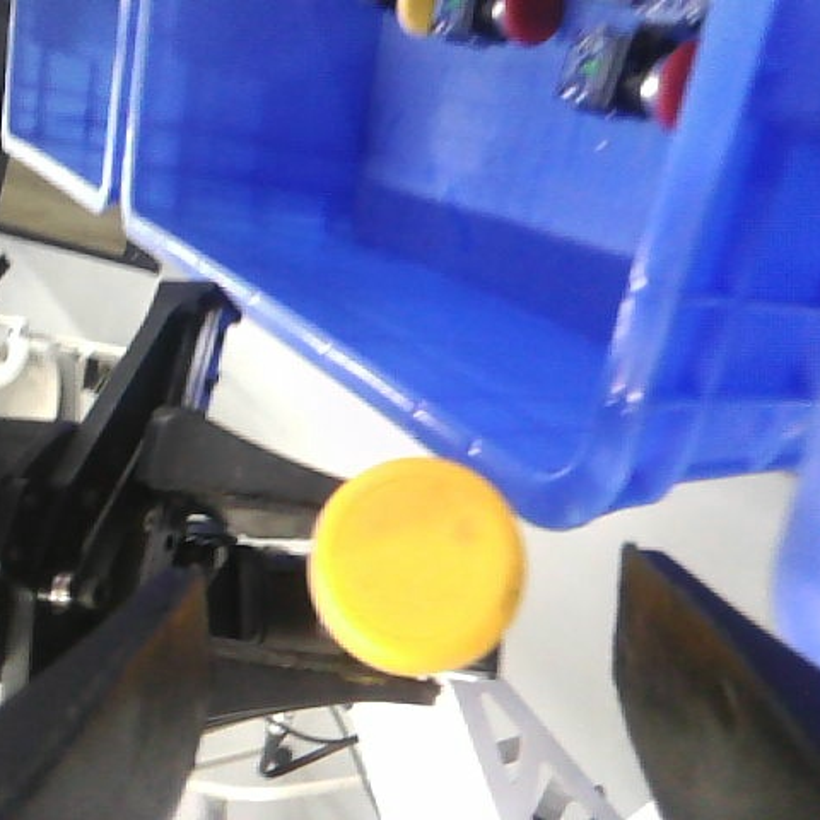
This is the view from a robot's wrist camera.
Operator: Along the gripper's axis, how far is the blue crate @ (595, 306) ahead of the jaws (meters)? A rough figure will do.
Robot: 0.31 meters.
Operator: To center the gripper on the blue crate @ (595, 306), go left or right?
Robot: I'd say right.
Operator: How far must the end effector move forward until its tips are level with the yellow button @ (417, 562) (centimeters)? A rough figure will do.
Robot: I'd say 4 centimeters.
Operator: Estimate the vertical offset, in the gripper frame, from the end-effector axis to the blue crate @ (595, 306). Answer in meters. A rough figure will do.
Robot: The gripper should go 0.04 meters down.
